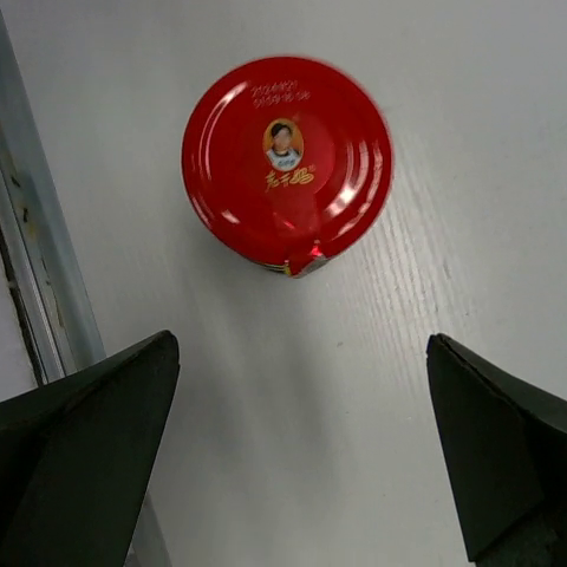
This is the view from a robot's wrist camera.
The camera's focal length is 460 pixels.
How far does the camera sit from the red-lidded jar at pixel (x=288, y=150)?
5.3 in

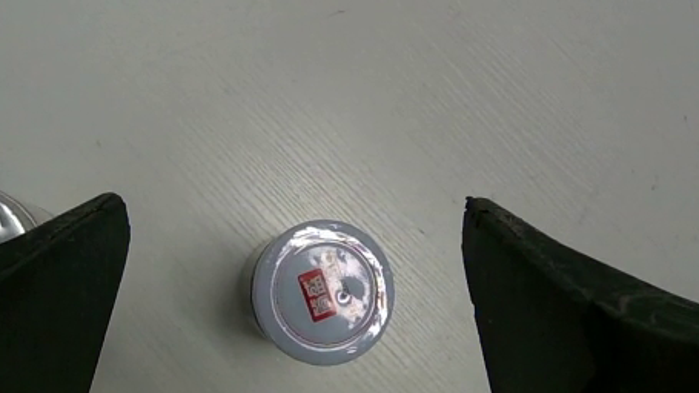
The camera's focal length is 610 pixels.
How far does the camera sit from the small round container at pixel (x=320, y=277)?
10.1 in

